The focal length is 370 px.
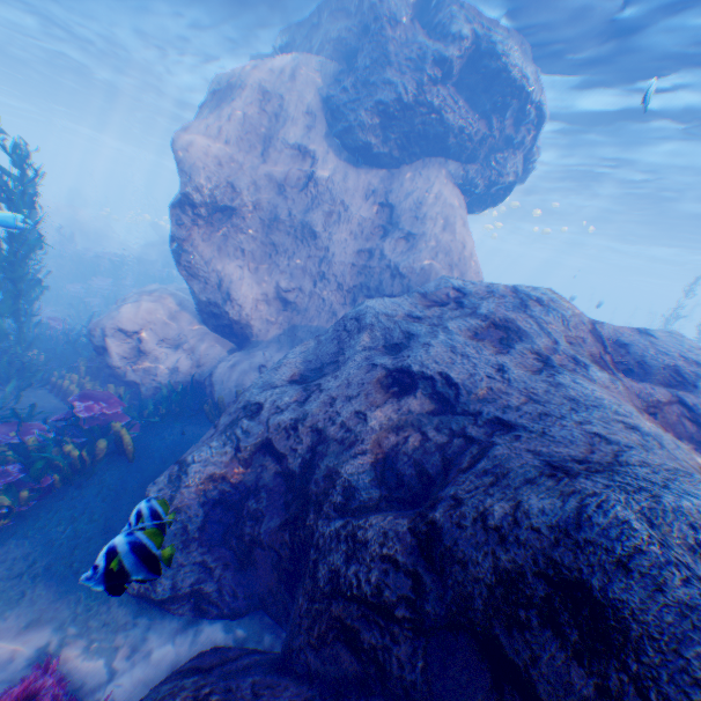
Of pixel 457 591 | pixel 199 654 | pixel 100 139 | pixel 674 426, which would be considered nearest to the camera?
pixel 457 591

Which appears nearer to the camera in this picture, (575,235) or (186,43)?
(186,43)

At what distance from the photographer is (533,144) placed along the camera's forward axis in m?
11.9

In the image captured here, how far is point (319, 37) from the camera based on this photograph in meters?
11.9

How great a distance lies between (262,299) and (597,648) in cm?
934

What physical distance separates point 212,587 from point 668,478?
4999mm

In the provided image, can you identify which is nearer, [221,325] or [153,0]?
[221,325]

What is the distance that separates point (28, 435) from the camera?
6328 mm

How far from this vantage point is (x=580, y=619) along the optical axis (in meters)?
2.43

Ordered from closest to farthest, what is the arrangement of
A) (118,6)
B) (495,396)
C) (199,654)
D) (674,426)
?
(199,654) < (495,396) < (674,426) < (118,6)

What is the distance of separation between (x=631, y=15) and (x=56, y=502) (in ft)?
53.8

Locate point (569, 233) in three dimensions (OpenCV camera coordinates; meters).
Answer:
(22.71, -12.12, 38.85)

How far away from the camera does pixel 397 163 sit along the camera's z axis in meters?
11.3

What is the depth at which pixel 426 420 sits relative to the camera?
515 cm

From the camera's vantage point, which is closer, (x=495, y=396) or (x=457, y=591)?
(x=457, y=591)

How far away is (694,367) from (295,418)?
679cm

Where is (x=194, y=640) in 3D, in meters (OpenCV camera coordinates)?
(-1.78, 3.33, 4.16)

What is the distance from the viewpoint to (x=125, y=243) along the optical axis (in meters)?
35.1

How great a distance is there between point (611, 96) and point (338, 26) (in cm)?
979

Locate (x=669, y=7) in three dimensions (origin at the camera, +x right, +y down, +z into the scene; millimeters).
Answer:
(7677, -8253, 9164)

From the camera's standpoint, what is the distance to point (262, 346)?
9.72 m

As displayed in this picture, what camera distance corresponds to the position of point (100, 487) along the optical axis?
5952 millimetres

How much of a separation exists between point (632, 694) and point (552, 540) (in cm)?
86
